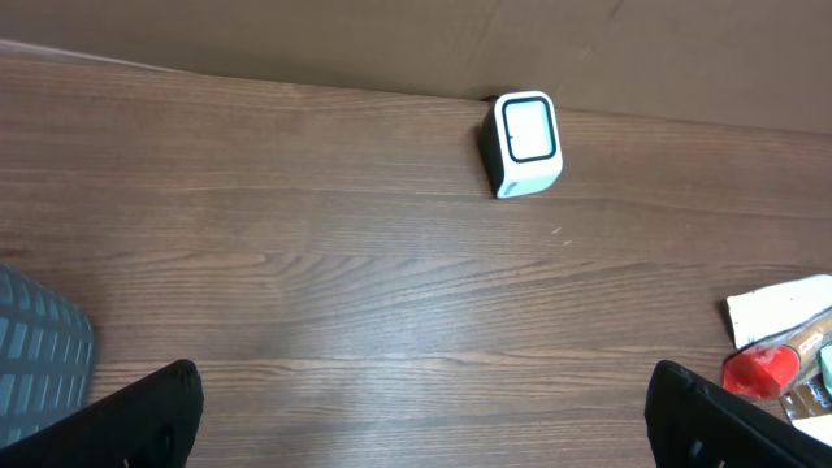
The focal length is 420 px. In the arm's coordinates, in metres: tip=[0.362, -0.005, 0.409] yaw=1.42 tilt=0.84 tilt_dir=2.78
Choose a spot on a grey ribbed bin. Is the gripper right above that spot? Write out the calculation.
Grey ribbed bin: pixel (47, 338)
Spot straight below the gripper: (335, 391)
Error right in the picture ~ -0.239 m
Error up in the picture ~ 0.037 m
Picture right, in the arm's axes = (cos(yaw), sin(yaw)) = (cos(1.42), sin(1.42)) = (0.150, 0.989)
Picture up, in the arm's axes = (-sin(yaw), cos(yaw)) = (-0.989, 0.150)
Move = error right * picture right + error up * picture up = -0.239 * (0.150, 0.989) + 0.037 * (-0.989, 0.150) = (-0.072, -0.231) m
Goal = tip + move = (0.362, -0.005) + (-0.072, -0.231) = (0.290, -0.236) m
Distance to move = sqrt((-0.072)**2 + (-0.231)**2) = 0.242 m
Lined up (within 0.02 m)? 0.242 >= 0.02, so no
